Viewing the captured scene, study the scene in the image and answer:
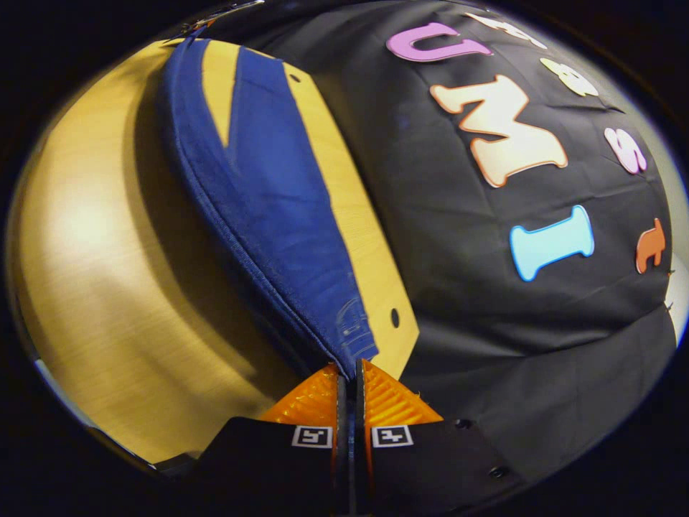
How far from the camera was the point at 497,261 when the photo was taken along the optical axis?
52.2 cm

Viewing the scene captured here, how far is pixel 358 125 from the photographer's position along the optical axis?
0.578m

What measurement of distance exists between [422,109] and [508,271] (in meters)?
0.550

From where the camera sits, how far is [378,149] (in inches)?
22.74

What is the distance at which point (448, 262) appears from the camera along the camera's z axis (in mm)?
597

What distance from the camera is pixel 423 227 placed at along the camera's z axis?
600mm

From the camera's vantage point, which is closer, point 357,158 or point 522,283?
point 522,283

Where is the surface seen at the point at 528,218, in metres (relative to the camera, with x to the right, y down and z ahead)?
(0.469, -0.121, 0.441)

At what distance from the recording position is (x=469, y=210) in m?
0.517

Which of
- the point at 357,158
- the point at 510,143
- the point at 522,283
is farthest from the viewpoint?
the point at 357,158

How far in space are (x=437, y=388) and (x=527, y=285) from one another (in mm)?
520

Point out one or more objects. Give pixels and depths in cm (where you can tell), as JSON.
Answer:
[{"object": "black cloth wall", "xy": [504, 287], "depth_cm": 53.6}, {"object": "jeans", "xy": [274, 208]}]

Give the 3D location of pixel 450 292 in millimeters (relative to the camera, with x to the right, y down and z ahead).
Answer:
(318, 115, 631)

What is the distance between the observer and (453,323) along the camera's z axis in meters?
0.677

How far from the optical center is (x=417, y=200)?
0.578 meters

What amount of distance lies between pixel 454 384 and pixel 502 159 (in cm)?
83.2

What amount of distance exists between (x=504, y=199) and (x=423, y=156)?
246 mm

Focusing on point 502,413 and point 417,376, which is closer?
point 502,413
